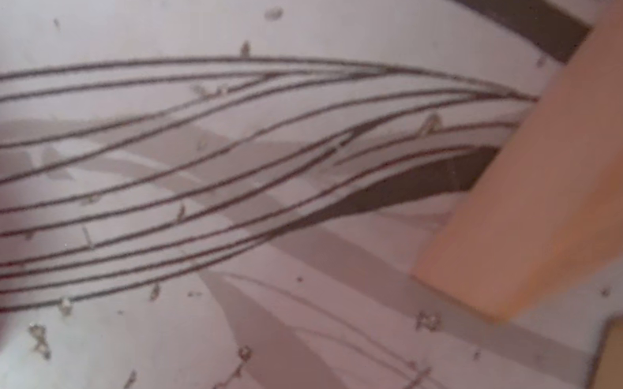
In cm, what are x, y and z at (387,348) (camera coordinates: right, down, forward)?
(1.2, 2.5, 9.2)

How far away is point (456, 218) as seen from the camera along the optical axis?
0.298 feet

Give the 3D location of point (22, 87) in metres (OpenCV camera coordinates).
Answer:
(-0.046, -0.016, 0.080)

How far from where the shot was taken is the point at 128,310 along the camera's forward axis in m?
0.08

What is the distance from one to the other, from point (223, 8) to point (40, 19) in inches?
1.11

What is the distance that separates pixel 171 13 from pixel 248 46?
1.3cm

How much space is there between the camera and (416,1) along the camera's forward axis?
0.298 ft

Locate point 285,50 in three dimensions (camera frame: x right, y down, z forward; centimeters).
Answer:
(-0.5, -2.0, 8.7)

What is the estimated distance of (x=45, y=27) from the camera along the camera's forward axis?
8.0cm

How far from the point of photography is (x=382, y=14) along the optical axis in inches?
3.55

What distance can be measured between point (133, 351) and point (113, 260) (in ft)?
0.05

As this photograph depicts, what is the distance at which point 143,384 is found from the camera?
3.33 inches

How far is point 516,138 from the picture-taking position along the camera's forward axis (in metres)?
0.09

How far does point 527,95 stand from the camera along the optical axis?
0.311 ft

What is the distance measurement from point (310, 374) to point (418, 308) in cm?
2.1

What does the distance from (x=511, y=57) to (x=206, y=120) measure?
0.05 m

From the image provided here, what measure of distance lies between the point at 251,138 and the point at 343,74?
17 millimetres

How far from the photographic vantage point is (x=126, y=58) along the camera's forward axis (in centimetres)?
8.3
